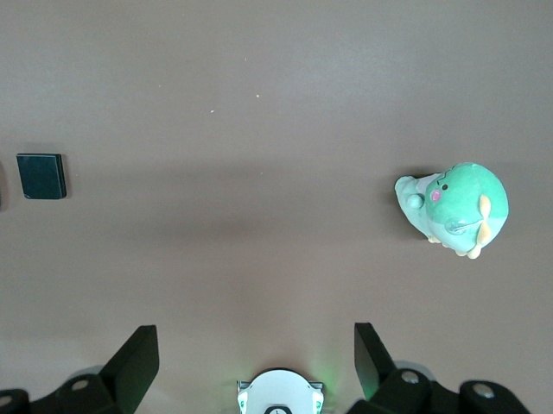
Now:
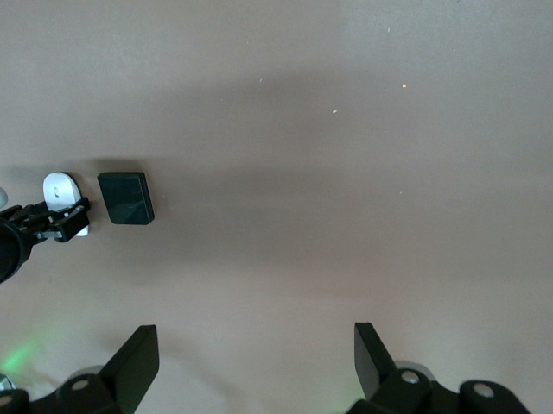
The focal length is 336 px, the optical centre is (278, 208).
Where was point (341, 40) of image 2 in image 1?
[214, 63]
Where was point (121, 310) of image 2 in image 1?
[23, 289]
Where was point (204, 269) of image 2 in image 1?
[108, 242]
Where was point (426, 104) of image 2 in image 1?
[272, 110]
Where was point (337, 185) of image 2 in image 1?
[215, 167]
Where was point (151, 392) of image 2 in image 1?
[44, 385]
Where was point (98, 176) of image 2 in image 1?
[17, 155]
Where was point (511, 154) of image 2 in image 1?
[329, 146]
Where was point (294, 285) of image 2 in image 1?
[184, 253]
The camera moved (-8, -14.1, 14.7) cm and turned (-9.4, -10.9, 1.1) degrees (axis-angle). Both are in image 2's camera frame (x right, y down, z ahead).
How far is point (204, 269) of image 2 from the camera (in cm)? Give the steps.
Match in image 1: (108, 242)
Lens distortion: small
Without the rotation = (108, 242) rotated by (9.4, 10.9, -1.1) degrees = (183, 189)
Shift in y = 189 - 269 = -80 px
Pixels from centre = 189 - 208 = -19 px
Depth = (focal length * move down - pixels from centre * move ahead) / shift = (336 * (-14.1) - (-19) * 14.7) / (-80) = (-4737.6 - (-279.3)) / (-80) = -4458.3 / (-80) = 55.7 cm
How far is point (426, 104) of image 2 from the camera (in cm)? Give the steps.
Match in image 1: (272, 110)
Lens distortion: small
Without the rotation = (272, 110) rotated by (9.4, 10.9, -1.1) degrees = (336, 44)
Shift in x = 336 - 426 = -90 px
Pixels from centre = 336 - 278 = 58 px
Depth = (focal length * move right - pixels from centre * move ahead) / shift = (336 * (-8) - 58 * 14.7) / (-90) = (-2688 - 852.6) / (-90) = -3540.6 / (-90) = 39.3 cm
